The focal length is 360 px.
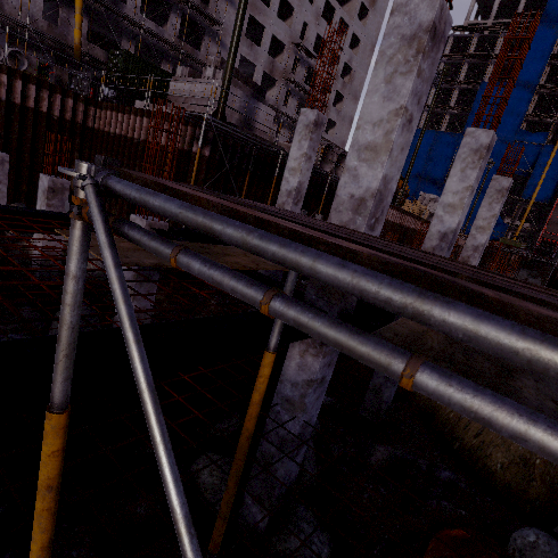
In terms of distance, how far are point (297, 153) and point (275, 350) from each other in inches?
396

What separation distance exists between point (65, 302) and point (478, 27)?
79.1 metres

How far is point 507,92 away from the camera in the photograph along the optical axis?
8530 mm

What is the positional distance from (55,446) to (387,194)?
489 centimetres

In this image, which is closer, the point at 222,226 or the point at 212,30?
the point at 222,226

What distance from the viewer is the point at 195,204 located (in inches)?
44.4

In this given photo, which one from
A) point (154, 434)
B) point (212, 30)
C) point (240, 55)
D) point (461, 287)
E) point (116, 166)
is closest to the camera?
point (461, 287)

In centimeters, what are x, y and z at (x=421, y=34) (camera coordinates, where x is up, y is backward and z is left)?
(297, -463, -175)

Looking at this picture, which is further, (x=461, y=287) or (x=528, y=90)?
(x=528, y=90)

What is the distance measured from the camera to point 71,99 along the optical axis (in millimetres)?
17396

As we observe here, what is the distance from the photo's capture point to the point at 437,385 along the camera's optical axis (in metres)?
0.61

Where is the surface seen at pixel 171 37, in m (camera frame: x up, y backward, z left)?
(22.54, -36.10, 10.05)

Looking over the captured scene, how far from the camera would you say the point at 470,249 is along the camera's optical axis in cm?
1322

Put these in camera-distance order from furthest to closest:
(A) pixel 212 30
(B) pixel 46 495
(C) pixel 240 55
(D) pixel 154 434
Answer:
(C) pixel 240 55 > (A) pixel 212 30 > (B) pixel 46 495 > (D) pixel 154 434

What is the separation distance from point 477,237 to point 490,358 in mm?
9174

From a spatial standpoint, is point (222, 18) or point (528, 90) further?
point (528, 90)

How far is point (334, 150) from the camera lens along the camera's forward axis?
2158cm

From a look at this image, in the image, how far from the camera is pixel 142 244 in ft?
3.71

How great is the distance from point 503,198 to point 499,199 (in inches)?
7.3

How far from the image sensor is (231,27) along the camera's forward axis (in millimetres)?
40632

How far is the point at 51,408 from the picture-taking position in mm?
1543

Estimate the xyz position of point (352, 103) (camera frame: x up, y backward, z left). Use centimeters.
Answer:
(2881, -6209, -1222)

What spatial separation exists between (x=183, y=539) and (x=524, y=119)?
7143cm
